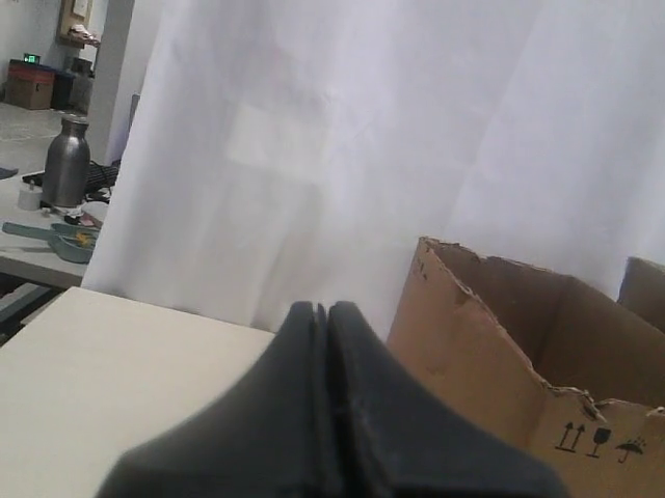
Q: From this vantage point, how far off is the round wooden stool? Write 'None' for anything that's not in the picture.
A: None
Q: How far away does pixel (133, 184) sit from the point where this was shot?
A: 59.5 centimeters
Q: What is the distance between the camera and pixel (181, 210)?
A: 61.5 centimeters
